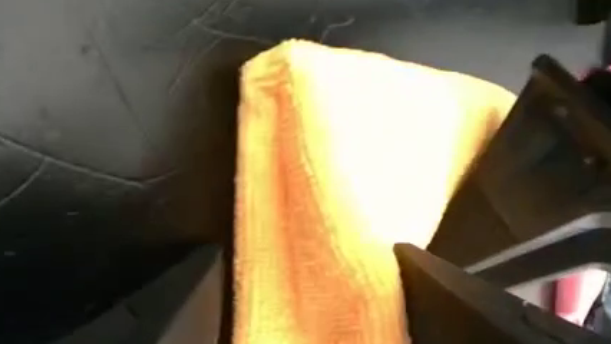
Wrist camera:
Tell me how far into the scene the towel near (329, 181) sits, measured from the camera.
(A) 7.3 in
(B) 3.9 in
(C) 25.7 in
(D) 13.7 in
(B) 3.9 in
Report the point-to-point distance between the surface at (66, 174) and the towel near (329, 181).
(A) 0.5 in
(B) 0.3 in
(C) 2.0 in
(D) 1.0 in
(C) 2.0 in
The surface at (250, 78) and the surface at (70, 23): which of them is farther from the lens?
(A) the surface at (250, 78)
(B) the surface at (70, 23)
(A) the surface at (250, 78)
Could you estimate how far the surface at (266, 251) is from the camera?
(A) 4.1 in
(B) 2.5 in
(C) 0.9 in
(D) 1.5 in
(A) 4.1 in
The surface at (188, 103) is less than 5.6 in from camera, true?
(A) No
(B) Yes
(B) Yes
